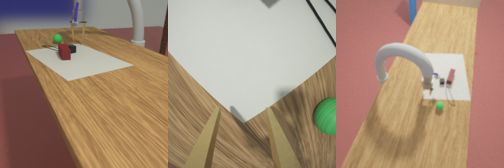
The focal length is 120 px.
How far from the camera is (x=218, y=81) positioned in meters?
0.143

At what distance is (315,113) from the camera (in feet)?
0.496

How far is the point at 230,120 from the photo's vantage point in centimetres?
17.1

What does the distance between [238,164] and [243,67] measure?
23.9 cm

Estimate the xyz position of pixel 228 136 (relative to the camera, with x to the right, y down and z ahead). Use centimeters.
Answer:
(-4.1, 9.3, 18.8)

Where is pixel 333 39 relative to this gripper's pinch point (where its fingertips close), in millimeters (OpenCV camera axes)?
(123, -91, -7)

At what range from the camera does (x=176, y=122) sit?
173 millimetres

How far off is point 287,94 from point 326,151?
0.858 ft

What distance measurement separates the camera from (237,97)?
15.4 cm

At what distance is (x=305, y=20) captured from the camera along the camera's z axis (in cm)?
11.5

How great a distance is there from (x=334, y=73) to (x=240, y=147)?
211 mm

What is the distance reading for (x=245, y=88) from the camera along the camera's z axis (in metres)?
0.149

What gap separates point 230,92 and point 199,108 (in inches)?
2.23

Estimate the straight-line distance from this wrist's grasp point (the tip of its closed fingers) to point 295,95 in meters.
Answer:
0.078

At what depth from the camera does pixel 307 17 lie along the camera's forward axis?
0.114 meters

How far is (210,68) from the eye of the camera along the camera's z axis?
135 mm

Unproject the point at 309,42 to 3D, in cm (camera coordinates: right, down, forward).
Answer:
(7.1, -5.2, 12.6)

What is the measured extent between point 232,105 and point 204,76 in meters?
0.055

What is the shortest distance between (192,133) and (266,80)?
16.7cm

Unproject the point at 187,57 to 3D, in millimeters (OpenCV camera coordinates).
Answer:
(-80, -33, 127)
